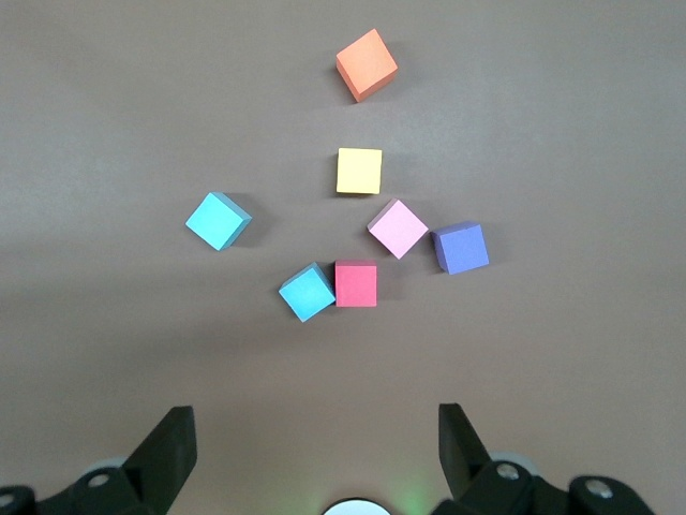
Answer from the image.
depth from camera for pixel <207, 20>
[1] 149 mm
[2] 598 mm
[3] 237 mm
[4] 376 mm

[2] 598 mm

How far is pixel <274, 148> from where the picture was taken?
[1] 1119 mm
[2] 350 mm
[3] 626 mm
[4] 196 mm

[3] 626 mm

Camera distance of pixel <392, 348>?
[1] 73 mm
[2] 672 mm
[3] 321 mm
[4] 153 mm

[2] 672 mm

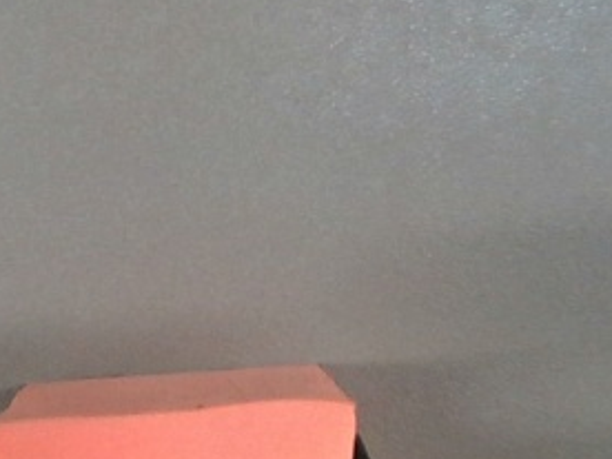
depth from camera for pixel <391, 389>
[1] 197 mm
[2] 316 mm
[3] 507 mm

[1] 197 mm

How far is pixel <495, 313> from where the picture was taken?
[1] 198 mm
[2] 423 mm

[1] 198 mm

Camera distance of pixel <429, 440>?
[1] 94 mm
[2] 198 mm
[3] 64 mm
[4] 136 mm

[2] 198 mm

